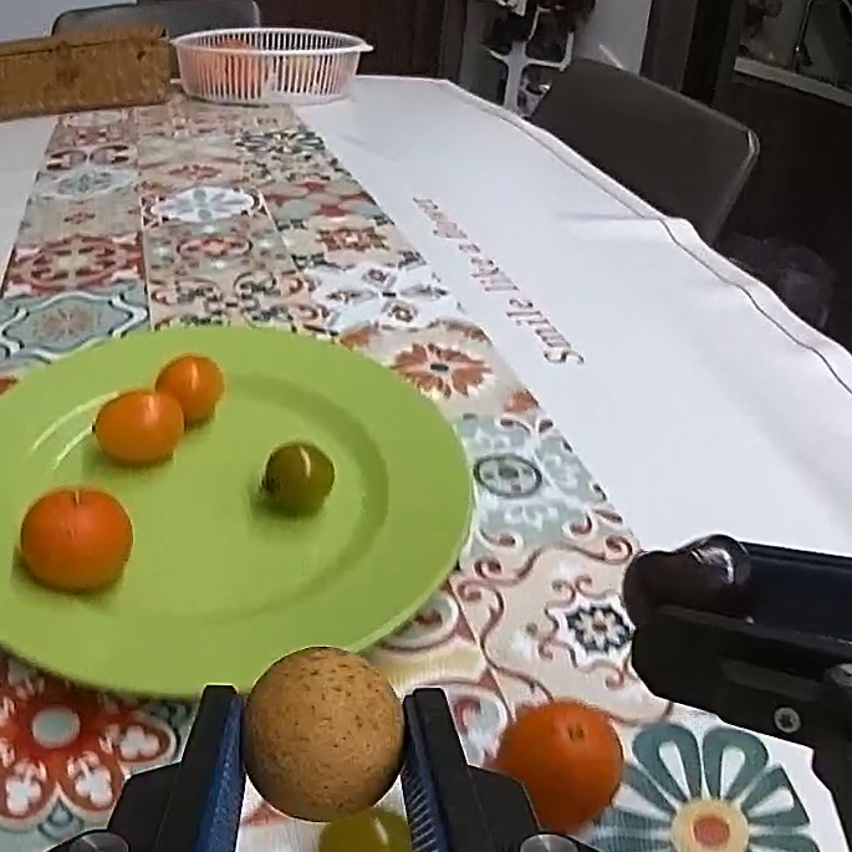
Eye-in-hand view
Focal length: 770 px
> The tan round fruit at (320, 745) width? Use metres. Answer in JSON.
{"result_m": 0.023}
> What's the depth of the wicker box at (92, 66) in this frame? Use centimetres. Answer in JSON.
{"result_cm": 82.2}
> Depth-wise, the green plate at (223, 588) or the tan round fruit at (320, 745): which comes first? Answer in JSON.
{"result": "tan round fruit"}
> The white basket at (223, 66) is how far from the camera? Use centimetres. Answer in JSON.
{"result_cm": 82.3}
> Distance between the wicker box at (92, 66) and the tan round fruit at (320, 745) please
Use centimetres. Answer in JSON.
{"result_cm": 98.0}
